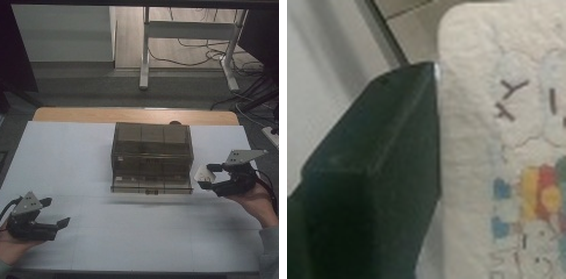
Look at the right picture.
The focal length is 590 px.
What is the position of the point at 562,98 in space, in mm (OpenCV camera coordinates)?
(21, -6, 90)

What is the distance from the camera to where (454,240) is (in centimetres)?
9.3

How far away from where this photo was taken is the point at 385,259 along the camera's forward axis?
0.073m

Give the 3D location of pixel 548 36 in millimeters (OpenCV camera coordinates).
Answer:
(20, -17, 92)

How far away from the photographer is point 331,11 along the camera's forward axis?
26.5 centimetres

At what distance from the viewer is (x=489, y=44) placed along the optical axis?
9.4 cm

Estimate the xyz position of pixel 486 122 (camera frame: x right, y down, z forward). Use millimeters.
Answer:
(10, -3, 93)

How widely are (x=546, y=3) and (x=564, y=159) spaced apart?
1.02 inches

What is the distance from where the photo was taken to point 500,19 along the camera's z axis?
3.72 inches

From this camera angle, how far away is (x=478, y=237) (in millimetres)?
92

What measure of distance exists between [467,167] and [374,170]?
0.087 ft

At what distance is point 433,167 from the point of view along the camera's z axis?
92mm

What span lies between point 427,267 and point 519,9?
12.3cm

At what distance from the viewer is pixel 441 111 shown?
0.313 ft

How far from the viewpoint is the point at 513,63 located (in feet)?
0.304
